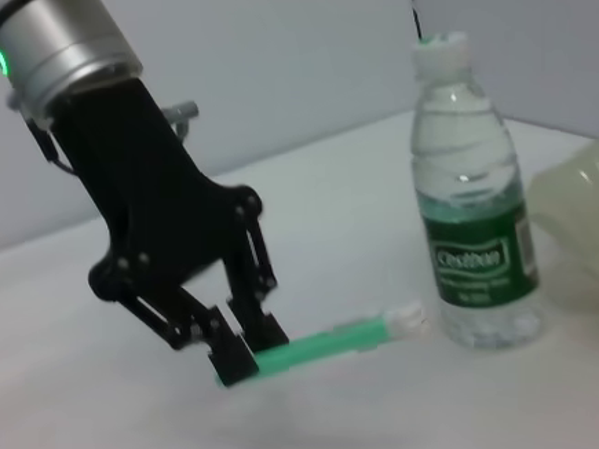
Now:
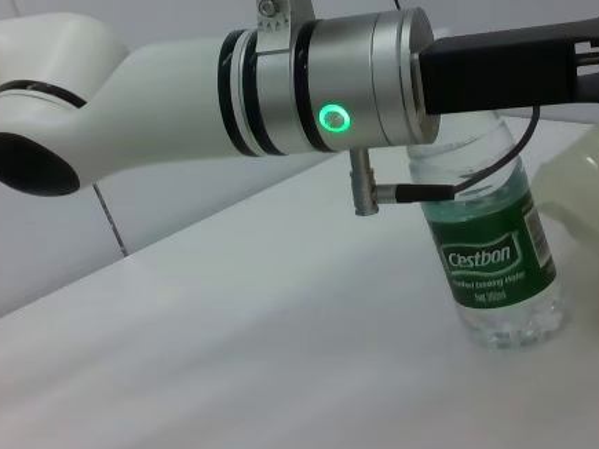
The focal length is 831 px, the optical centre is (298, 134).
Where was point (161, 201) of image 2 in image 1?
hidden
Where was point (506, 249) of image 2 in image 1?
[494, 254]
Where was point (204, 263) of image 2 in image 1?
hidden
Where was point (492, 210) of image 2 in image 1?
[486, 214]
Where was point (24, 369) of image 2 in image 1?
[7, 313]
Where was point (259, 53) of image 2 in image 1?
moved
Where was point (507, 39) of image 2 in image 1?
moved
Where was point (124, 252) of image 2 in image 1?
hidden
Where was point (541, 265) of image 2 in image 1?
[527, 272]
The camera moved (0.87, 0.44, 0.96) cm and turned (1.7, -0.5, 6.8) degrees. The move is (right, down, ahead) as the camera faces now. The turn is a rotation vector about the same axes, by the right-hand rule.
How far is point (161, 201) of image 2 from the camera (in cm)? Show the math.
Same point in image 1: hidden, so can't triangulate
Depth by eye ≈ 91.1 cm
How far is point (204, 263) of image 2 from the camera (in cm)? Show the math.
Same point in image 1: hidden, so can't triangulate
Depth by eye ≈ 78.2 cm
